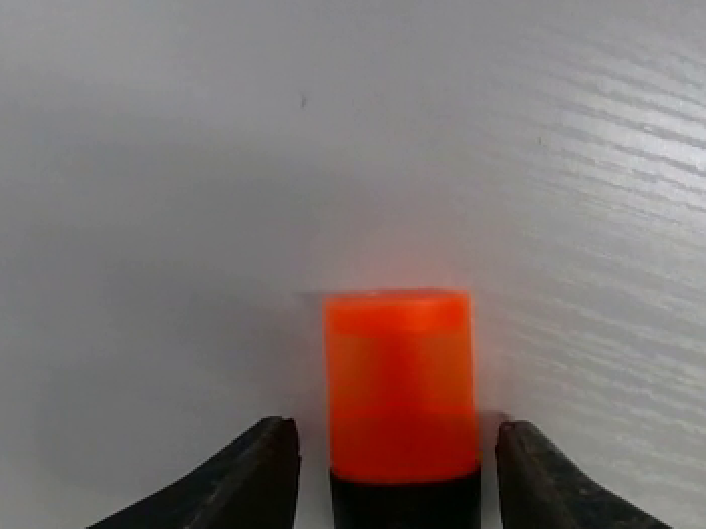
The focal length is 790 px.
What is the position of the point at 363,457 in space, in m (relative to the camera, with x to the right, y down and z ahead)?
(0.002, 0.033, 0.134)

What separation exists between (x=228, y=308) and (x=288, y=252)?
0.052ft

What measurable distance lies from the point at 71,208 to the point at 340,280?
5.2 cm

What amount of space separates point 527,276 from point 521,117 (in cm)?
2.8

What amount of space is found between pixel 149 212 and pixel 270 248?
0.024 m

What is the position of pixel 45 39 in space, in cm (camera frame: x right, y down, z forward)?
(-5.5, -4.0, 15.3)

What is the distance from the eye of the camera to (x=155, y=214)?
0.499 feet

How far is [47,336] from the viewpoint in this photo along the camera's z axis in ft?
0.513

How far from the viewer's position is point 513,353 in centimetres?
14.5

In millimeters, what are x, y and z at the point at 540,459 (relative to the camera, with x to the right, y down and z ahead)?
(28, 29, 114)

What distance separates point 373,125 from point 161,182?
0.041m

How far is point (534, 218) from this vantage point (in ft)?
0.470

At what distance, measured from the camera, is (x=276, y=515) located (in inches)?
5.26

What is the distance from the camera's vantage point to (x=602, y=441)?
14.4 centimetres

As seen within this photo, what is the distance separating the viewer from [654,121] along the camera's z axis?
5.49 inches

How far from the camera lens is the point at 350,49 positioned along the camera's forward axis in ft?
0.478

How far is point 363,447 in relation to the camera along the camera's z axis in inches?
5.27

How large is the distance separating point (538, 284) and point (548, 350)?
0.50 inches
